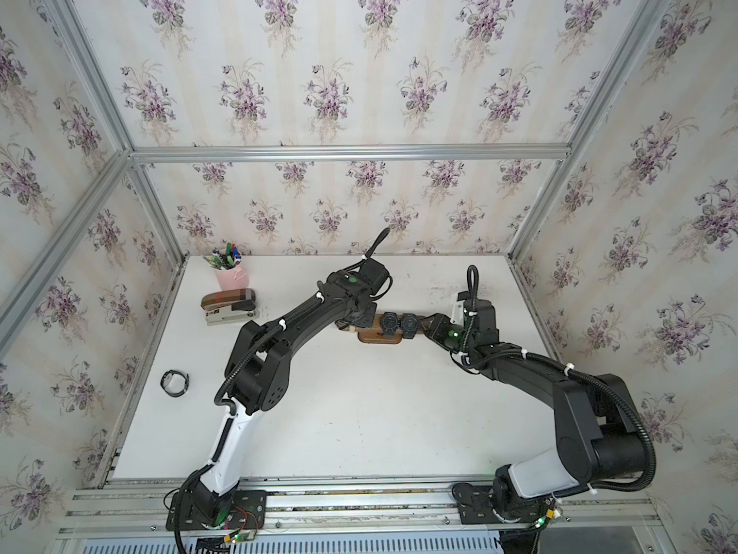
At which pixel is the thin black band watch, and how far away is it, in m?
(166, 377), 0.899 m
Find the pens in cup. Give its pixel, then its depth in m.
(227, 260), 1.034 m
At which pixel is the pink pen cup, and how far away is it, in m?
(235, 278), 1.049 m
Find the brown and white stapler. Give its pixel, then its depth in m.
(232, 306), 1.022 m
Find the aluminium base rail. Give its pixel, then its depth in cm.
(409, 503), 75.5 cm
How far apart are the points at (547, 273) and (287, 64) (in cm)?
94.2
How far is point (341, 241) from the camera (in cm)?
121.6
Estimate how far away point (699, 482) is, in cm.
66.4
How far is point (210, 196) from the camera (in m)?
1.074
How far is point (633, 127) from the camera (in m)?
0.780
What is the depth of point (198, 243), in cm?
120.9
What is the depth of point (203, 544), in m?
0.714
